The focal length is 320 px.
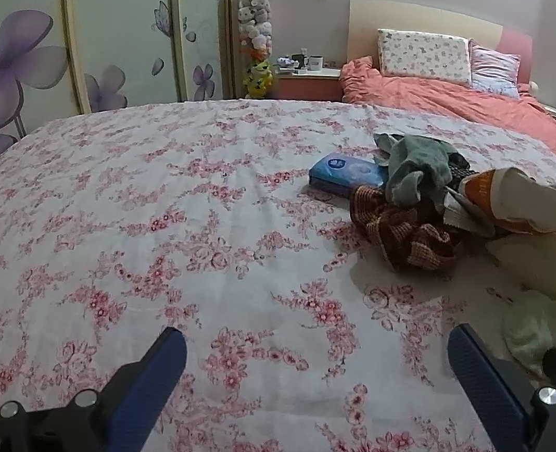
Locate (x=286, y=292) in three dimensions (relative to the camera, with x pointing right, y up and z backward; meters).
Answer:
(0.005, -0.044, -0.207)

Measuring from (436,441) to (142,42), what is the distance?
1598mm

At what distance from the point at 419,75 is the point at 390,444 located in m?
2.209

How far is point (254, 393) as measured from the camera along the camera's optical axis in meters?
0.153

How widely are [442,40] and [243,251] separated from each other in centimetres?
230.8

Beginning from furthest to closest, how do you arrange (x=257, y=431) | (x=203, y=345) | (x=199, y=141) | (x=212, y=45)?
(x=212, y=45)
(x=199, y=141)
(x=203, y=345)
(x=257, y=431)

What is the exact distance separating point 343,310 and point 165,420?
0.126 metres

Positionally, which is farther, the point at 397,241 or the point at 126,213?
the point at 126,213

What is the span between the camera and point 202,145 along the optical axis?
403 mm

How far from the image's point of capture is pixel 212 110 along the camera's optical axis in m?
0.523

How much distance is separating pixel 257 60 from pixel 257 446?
7.811 ft

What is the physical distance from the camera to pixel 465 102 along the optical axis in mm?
1529

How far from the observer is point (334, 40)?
208.0 cm

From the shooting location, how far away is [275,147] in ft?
1.259

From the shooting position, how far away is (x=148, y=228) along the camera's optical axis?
27.0 cm

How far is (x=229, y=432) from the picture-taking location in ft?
0.443

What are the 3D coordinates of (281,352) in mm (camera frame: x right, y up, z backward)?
(1, -72, -172)

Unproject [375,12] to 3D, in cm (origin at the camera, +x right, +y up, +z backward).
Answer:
(63.2, 153.5, -183.1)

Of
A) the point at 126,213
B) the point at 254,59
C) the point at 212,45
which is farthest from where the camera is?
the point at 254,59

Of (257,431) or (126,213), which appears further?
(126,213)

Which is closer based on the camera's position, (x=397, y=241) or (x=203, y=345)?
(x=203, y=345)

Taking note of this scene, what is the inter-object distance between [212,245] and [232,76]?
2392mm

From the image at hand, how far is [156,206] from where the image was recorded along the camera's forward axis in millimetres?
296
